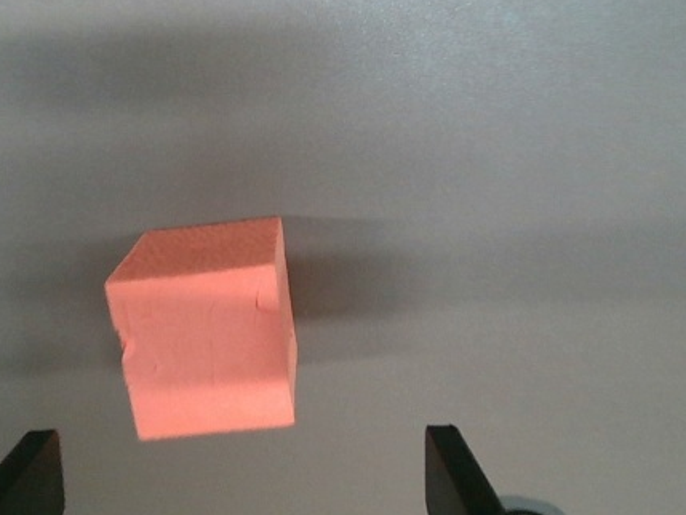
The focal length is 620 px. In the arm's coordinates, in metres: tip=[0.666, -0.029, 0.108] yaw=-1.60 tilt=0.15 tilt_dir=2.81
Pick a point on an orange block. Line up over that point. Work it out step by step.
Orange block: at (197, 295)
Where the gripper would land: (259, 344)
Error right in the image ≈ -0.021 m
Error up in the image ≈ 0.018 m
Image right, in the arm's axes = (cos(yaw), sin(yaw)) = (cos(-1.60), sin(-1.60)) = (-0.029, -1.000)
Image up, in the arm's axes = (-sin(yaw), cos(yaw)) = (1.000, -0.029)
Move = error right × image right + error up × image up = -0.021 × (-0.029, -1.000) + 0.018 × (1.000, -0.029) = (0.019, 0.020) m
New position = tip + move = (0.666, -0.029) + (0.019, 0.020) = (0.685, -0.009) m
Distance to move = √(0.019² + 0.020²) = 0.028 m
Lined up before the move (within 0.02 m)? 0.028 ≥ 0.02, so no
